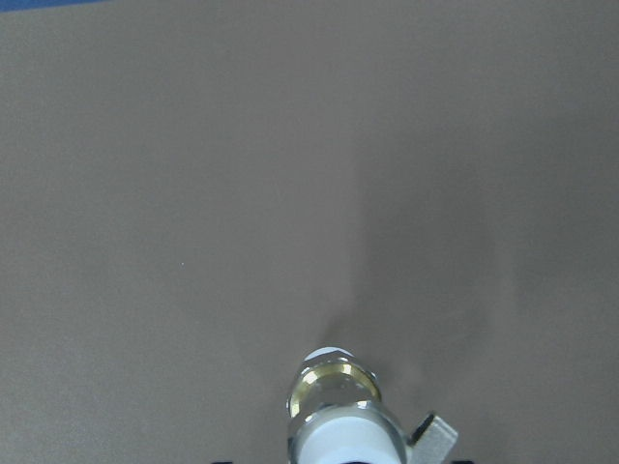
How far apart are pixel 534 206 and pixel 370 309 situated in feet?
0.33

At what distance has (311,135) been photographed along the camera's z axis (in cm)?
23.5

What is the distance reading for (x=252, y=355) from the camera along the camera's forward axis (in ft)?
0.78

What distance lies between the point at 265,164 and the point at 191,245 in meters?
0.05

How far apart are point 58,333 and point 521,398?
238 millimetres

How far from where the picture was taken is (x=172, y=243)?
9.19 inches

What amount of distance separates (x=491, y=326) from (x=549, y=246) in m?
0.05

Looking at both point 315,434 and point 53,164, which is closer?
point 315,434

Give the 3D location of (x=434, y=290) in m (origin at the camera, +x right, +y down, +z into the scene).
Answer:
(0.043, 0.031, 0.241)

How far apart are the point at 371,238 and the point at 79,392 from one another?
0.543 feet

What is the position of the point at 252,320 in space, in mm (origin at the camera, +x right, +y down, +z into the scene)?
(-49, 45, 237)

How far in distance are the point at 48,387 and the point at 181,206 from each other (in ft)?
0.37

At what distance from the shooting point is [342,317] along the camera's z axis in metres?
0.24

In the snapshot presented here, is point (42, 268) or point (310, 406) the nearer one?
point (310, 406)

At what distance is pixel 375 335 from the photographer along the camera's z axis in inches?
9.49

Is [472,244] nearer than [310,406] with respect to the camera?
No

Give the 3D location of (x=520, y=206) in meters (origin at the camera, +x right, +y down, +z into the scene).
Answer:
(0.087, -0.012, 0.242)

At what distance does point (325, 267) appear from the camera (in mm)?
238

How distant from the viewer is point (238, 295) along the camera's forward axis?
0.24m

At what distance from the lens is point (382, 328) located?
0.791 ft

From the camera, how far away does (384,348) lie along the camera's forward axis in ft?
0.79
